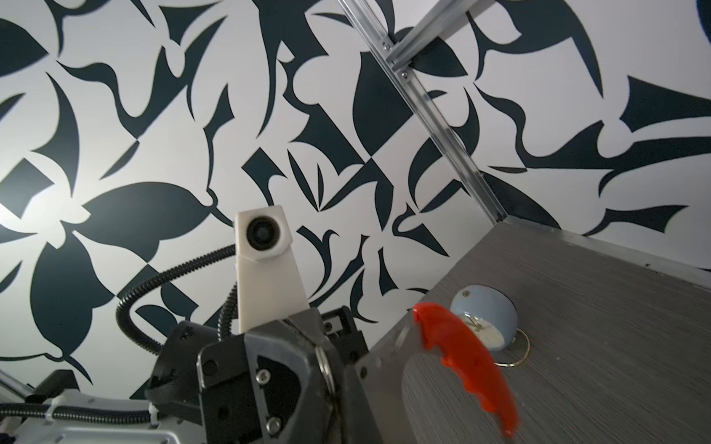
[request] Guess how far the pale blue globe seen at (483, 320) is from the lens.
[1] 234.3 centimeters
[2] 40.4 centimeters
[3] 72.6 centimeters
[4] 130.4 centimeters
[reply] 2
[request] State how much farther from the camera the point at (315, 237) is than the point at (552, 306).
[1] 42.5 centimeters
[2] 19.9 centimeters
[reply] 2
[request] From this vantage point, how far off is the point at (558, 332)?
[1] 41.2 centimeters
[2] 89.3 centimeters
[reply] 1
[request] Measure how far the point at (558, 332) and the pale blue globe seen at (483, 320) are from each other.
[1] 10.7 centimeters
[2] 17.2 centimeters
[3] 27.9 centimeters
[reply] 1
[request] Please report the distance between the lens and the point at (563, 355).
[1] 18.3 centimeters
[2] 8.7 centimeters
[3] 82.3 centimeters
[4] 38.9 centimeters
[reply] 4
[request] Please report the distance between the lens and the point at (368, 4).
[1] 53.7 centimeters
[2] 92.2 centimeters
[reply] 1
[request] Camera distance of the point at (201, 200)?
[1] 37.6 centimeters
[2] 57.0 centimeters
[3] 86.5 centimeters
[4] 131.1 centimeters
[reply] 2
